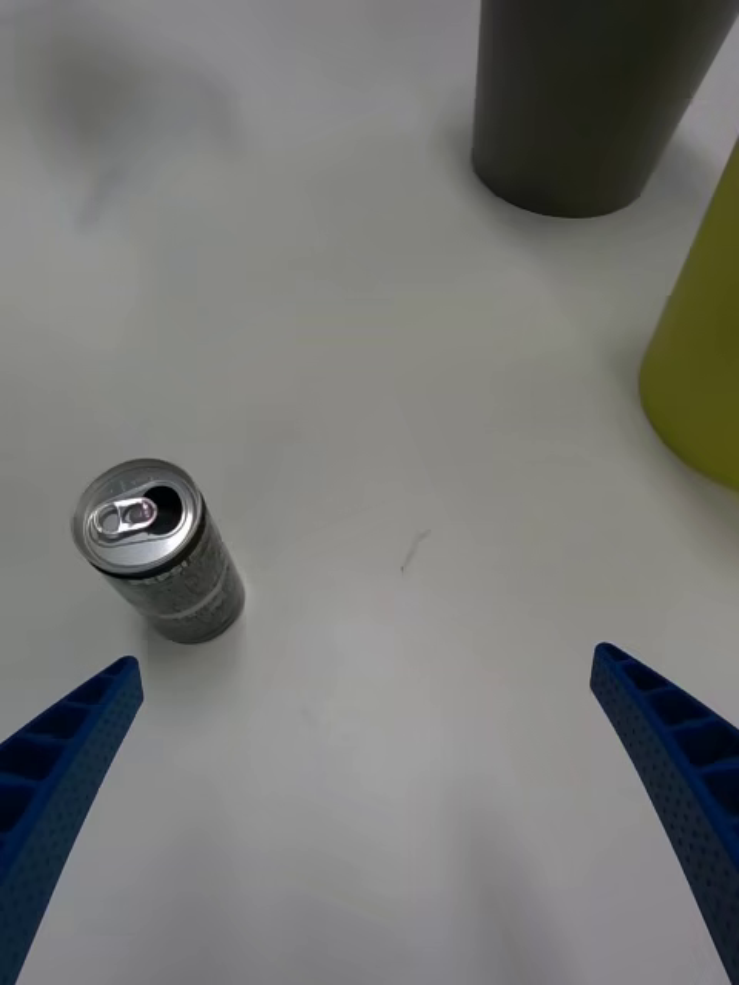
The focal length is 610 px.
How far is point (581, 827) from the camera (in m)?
0.282
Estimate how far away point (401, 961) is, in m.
0.256
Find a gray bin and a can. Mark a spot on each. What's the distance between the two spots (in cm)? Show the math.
Gray bin: at (595, 93), depth ≈ 41.1 cm
Can: at (154, 547), depth ≈ 23.8 cm
Offset across the image ≈ 38.3 cm
Depth offset = 41.1 - 23.8 = 17.3 cm
Straight-line distance = √(offset across the image² + depth offset²) = √(38.3² + 17.3²) = 42.0 cm
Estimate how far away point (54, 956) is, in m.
0.250
